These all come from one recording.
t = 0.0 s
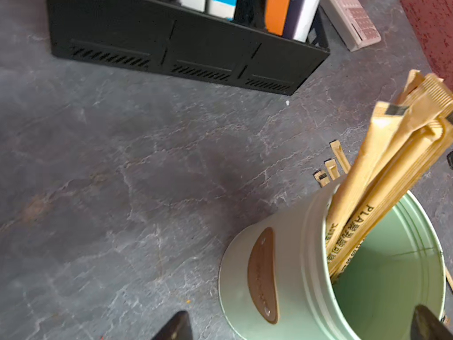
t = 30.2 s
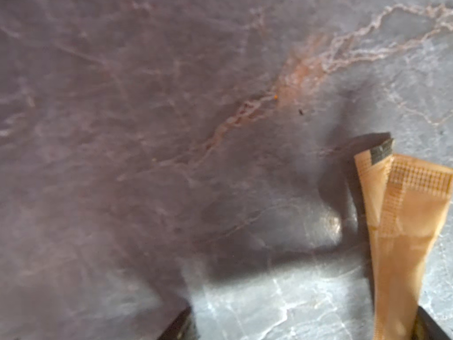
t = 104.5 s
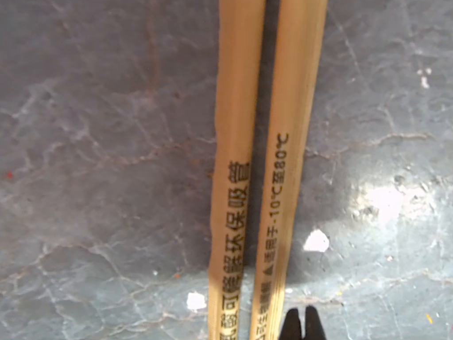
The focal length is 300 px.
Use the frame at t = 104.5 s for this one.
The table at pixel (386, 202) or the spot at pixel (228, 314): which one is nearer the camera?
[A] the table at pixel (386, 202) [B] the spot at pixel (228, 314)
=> A
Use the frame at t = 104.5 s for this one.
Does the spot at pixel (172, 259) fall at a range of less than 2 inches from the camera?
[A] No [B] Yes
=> A
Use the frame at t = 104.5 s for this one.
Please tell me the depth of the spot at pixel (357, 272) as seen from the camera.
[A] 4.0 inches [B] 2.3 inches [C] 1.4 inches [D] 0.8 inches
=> A
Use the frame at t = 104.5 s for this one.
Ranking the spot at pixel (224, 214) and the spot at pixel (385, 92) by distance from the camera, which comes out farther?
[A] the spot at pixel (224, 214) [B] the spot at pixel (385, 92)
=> A
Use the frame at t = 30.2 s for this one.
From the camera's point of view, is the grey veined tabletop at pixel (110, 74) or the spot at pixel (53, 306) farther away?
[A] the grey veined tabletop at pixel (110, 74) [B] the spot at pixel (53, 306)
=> B
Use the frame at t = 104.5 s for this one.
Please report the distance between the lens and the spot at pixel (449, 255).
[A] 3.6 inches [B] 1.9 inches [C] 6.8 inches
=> A
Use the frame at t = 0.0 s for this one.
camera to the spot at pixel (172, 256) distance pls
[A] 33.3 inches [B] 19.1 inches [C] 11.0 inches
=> C
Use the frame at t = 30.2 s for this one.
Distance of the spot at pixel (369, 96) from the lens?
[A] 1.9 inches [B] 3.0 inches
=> B
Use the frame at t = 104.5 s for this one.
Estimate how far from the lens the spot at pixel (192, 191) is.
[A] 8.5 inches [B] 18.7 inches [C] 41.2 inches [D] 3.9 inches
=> D
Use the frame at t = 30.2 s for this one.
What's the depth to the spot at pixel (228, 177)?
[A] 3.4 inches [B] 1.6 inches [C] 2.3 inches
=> A
